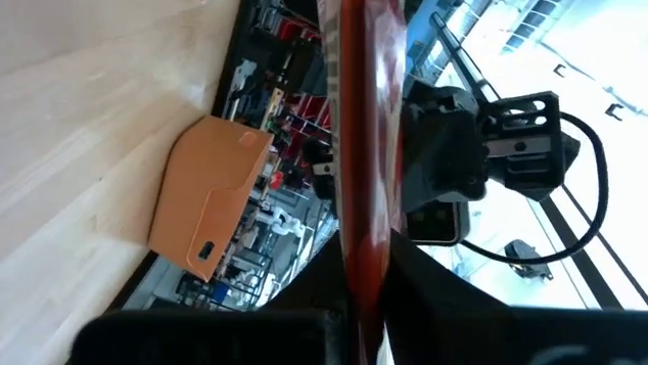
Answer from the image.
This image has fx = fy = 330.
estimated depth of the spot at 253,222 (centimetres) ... 393.4
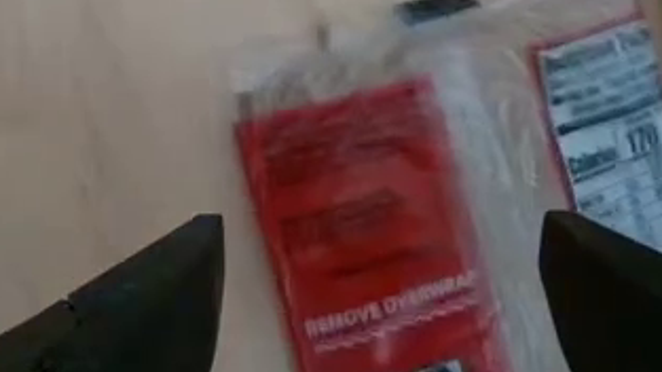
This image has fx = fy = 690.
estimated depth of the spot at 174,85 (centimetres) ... 13.3
